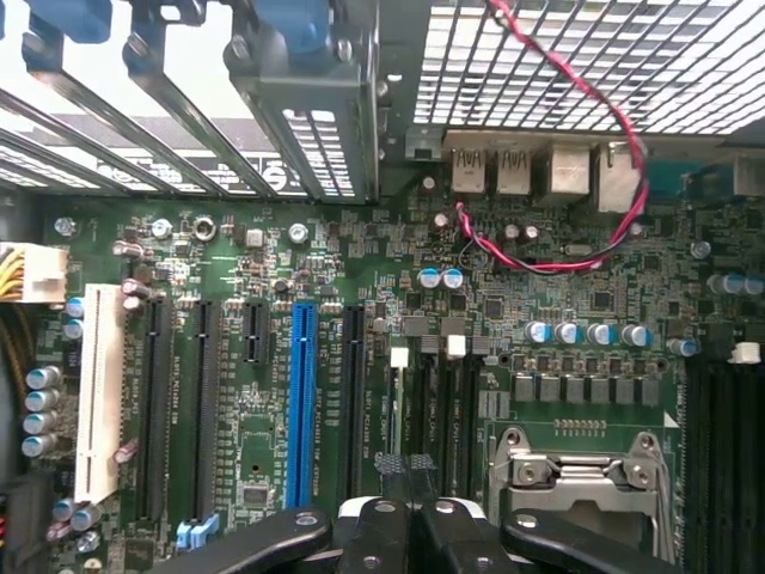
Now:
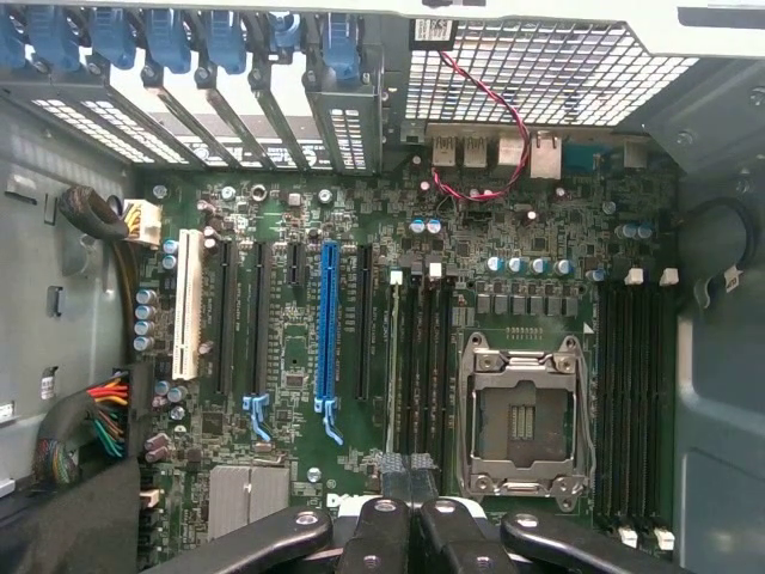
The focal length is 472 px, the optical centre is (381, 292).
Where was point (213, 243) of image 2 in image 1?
[136, 302]
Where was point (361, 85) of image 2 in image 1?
[336, 64]
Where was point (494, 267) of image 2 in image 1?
[539, 337]
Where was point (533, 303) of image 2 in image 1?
[595, 387]
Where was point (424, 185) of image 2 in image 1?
[440, 220]
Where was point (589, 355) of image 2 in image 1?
[673, 459]
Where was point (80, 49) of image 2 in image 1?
out of view
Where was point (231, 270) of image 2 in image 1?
[163, 341]
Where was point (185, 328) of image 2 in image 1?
[94, 426]
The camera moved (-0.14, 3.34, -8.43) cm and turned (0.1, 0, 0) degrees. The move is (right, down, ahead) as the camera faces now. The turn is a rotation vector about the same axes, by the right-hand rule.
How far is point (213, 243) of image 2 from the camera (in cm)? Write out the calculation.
Match in image 1: (136, 302)
Lens distortion: small
Corrected for the turn = (136, 302) rotated by (-0.1, 0, 0) degrees = (136, 303)
Disparity in x = 136 − 213 = -77 px
Pixels from centre = 136 − 381 = -245 px
Depth = (focal length × move right − pixels from centre × move ahead) ÷ disparity = (472 × (-0.14) − (-245) × (-8.43)) ÷ (-77) = (-66.08 − 2065.35) ÷ (-77) = -2131.43 ÷ (-77) = 27.7 cm
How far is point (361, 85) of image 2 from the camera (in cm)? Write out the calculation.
Match in image 1: (336, 64)
Lens distortion: small
Corrected for the turn = (336, 64) rotated by (-0.1, 0, 0) degrees = (336, 65)
Disparity in x = 336 − 361 = -25 px
Pixels from centre = 336 − 381 = -45 px
Depth = (focal length × move right − pixels from centre × move ahead) ÷ disparity = (472 × (-0.14) − (-45) × (-8.43)) ÷ (-25) = (-66.08 − 379.35) ÷ (-25) = -445.43 ÷ (-25) = 17.8 cm
